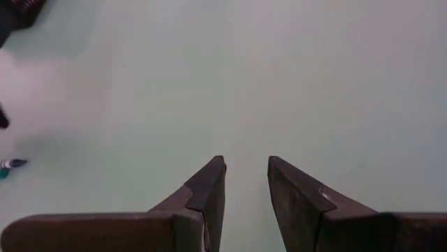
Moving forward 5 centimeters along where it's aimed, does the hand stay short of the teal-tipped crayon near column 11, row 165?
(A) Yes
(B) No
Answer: A
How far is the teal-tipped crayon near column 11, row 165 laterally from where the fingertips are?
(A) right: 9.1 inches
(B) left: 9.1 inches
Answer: B
